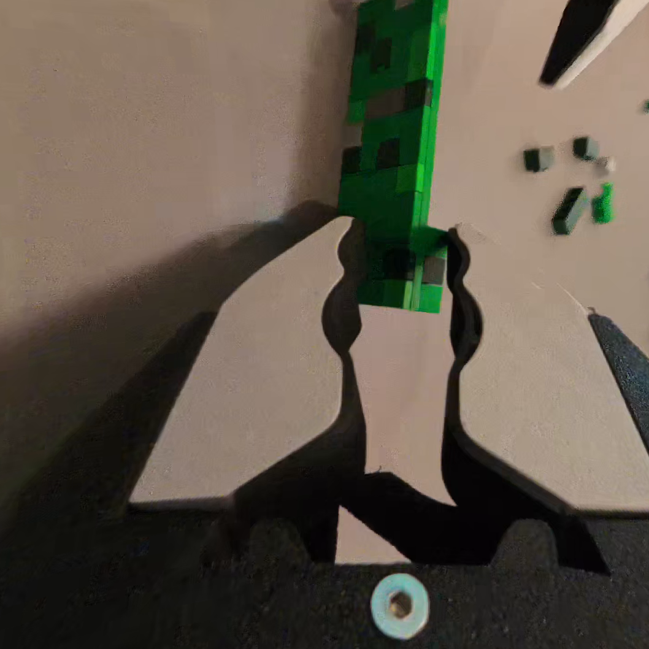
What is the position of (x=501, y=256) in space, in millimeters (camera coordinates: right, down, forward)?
(40, -16, 104)

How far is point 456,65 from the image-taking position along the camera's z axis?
180 millimetres

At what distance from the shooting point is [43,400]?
0.371 ft

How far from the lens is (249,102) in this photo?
13.0 centimetres

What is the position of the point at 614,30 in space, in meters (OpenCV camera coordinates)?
(0.082, -0.083, 0.117)

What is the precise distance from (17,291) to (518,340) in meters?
0.096

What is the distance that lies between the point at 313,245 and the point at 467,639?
0.270 feet

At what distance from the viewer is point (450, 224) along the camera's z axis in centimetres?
18.8

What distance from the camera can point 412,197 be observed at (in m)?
0.130

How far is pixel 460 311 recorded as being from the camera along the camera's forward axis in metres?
0.098

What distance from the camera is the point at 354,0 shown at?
0.146 m

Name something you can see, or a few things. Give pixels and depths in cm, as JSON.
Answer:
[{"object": "flat green Lego assembly", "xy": [392, 121], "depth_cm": 13.6}]

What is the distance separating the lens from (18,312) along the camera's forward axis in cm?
10.8

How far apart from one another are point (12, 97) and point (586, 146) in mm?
255
